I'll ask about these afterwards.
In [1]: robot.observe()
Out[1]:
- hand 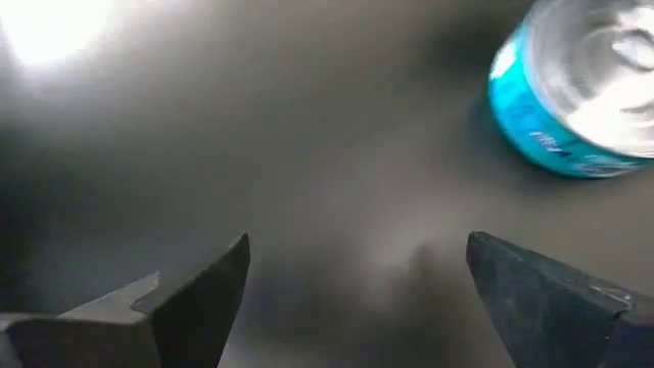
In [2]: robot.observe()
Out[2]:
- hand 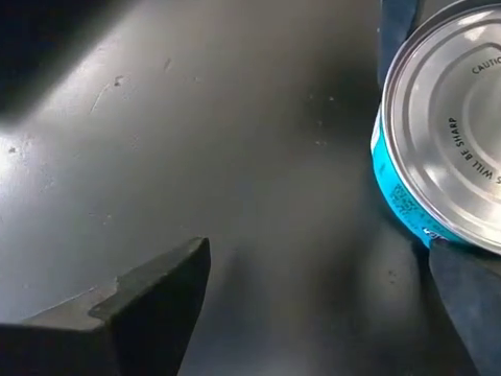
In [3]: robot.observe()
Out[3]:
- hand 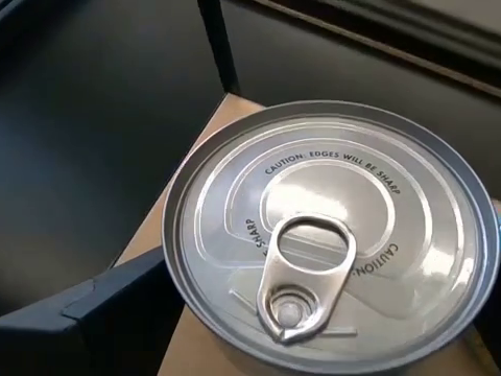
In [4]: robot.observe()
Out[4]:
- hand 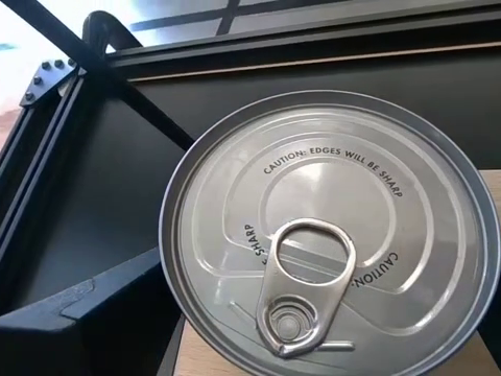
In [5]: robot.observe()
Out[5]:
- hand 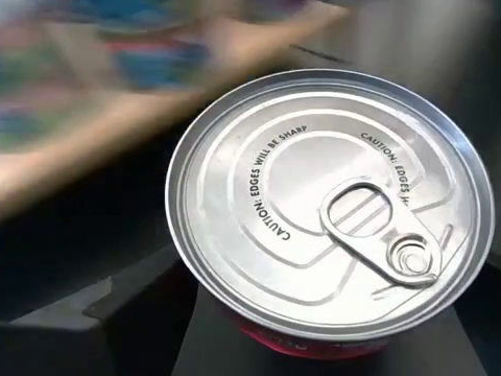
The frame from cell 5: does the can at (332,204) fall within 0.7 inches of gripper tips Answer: No.
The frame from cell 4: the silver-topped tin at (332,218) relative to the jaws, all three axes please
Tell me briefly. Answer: It needs 0.0 inches to the right, 0.7 inches up and 0.6 inches back.
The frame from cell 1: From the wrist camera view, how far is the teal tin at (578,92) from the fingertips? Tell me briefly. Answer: 4.0 inches in a straight line.
